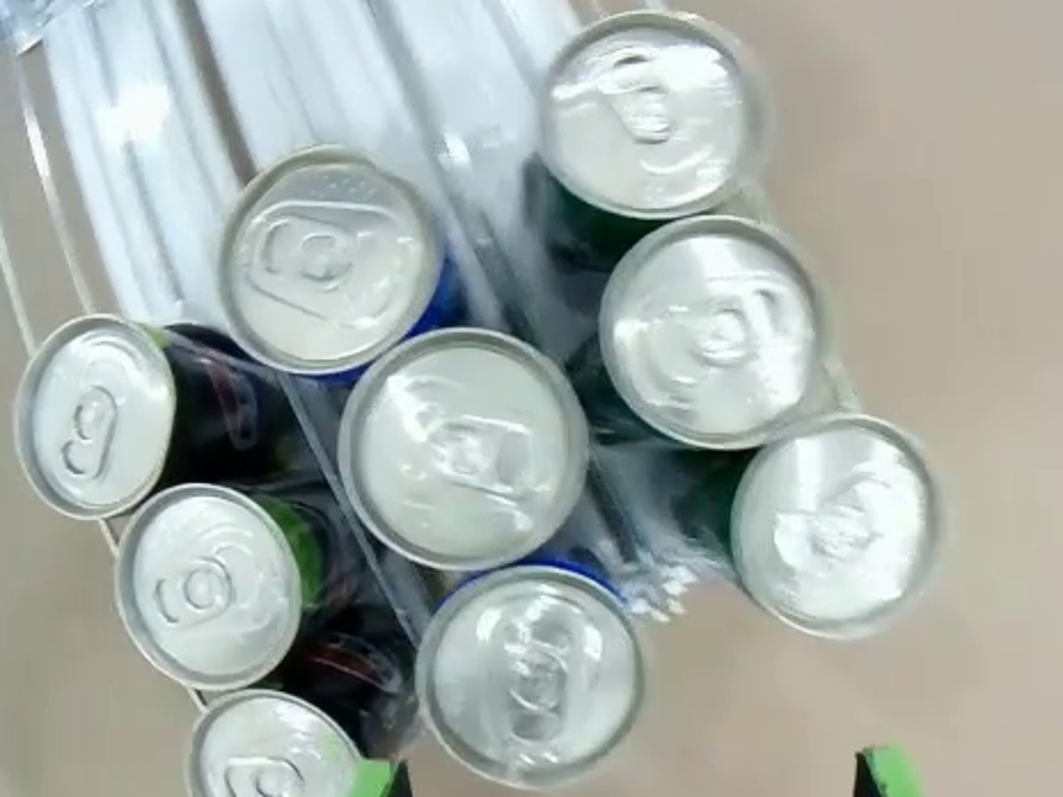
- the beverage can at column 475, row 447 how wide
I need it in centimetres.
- Around 5.4 centimetres across.
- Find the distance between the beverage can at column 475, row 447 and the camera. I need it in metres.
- Roughly 0.173 metres from the viewpoint.
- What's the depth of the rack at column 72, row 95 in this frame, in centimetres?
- I'd estimate 26.9 centimetres.
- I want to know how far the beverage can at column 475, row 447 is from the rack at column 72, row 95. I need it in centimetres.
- Around 28.9 centimetres, point to point.
